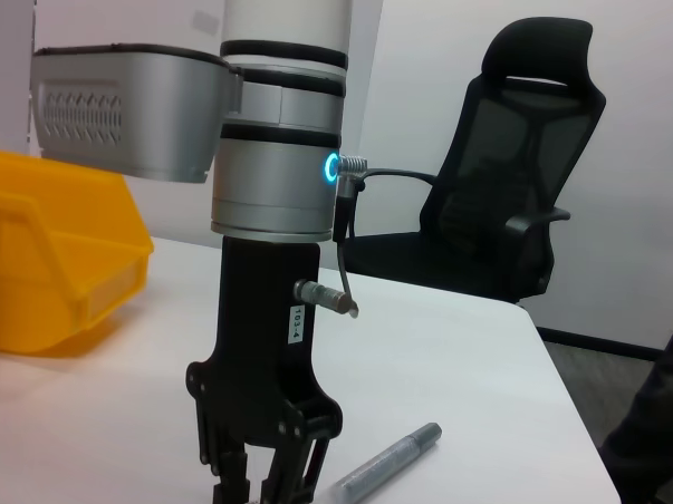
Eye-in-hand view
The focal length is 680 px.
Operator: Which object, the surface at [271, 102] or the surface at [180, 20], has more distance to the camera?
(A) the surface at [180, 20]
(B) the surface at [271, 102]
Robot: A
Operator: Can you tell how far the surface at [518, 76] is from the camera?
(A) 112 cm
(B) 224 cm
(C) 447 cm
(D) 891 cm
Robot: B
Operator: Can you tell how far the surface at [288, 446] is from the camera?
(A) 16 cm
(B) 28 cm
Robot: B
